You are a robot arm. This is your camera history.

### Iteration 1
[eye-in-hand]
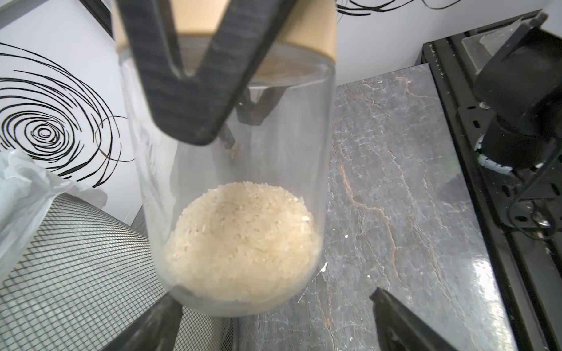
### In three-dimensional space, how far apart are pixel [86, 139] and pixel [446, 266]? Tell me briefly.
~29.3 inches

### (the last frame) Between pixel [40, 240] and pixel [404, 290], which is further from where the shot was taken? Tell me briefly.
Pixel [404, 290] is deeper.

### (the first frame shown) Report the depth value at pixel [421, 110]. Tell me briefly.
Its depth is about 15.0 inches.


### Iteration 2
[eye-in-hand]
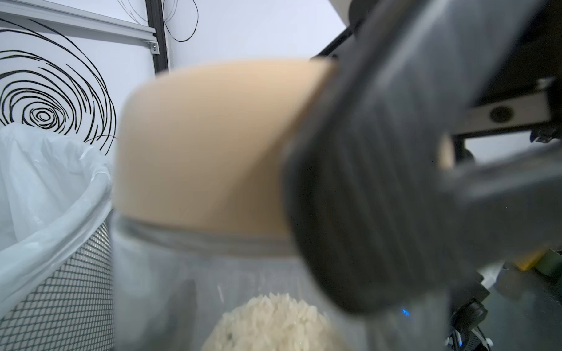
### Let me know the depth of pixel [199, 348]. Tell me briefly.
Somewhere near 2.4 inches.

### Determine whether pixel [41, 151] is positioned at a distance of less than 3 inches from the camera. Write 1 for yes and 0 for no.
0

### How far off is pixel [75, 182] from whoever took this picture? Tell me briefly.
Depth: 7.2 inches.

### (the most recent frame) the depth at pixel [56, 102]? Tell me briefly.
The camera is 16.9 inches from pixel [56, 102].


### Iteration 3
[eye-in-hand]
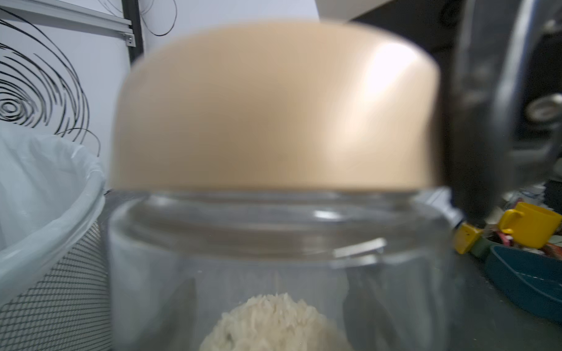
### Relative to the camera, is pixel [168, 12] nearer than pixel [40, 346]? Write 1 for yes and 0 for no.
0

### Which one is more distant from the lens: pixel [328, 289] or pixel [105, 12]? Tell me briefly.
Pixel [105, 12] is more distant.

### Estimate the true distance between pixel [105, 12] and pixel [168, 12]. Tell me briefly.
About 6.0 inches.


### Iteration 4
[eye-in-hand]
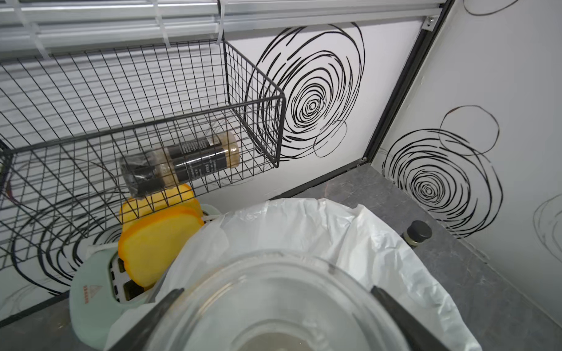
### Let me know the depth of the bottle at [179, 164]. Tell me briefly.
It's 7.6 inches away.


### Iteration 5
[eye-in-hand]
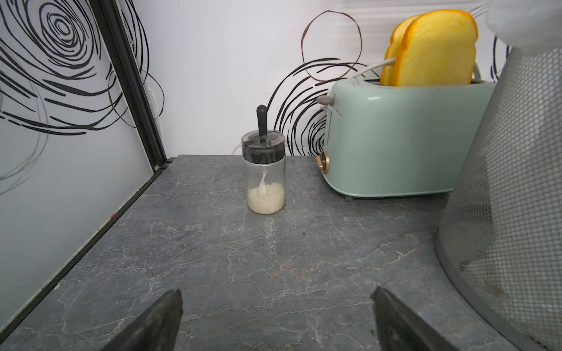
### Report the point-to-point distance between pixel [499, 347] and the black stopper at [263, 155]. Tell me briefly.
Straight line: 11.4 inches.

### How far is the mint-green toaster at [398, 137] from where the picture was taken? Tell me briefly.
About 11.1 inches.

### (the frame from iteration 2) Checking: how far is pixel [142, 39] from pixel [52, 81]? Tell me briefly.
About 9.7 inches apart.

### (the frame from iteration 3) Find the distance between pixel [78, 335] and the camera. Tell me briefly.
Around 6.0 inches.

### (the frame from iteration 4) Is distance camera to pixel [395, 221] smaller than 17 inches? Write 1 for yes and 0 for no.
0

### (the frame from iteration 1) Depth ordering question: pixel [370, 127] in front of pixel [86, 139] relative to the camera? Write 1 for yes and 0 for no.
1

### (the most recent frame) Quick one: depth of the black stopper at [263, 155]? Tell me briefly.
Roughly 10.8 inches.

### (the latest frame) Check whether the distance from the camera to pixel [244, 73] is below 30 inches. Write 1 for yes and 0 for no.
1

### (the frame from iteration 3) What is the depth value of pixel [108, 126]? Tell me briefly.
Approximately 23.4 inches.

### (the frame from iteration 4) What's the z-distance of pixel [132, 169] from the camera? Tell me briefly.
It's 6.9 inches away.

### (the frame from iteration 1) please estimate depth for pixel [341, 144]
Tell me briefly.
I'd estimate 16.3 inches.

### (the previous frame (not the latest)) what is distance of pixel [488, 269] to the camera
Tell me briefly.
Close to 20.1 inches.

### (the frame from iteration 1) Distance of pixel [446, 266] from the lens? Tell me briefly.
Somewhere near 9.9 inches.

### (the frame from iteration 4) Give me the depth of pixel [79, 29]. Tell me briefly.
The depth is 7.8 inches.

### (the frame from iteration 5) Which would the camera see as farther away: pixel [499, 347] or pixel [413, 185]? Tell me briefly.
pixel [413, 185]

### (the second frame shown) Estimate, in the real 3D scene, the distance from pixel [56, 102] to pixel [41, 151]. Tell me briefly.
Looks like 14.8 inches.

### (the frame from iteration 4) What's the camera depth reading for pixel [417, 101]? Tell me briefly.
That's 23.7 inches.

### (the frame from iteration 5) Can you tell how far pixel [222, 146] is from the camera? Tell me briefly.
20.6 inches or so.

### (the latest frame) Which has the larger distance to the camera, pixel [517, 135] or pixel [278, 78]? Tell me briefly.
Looks like pixel [278, 78].

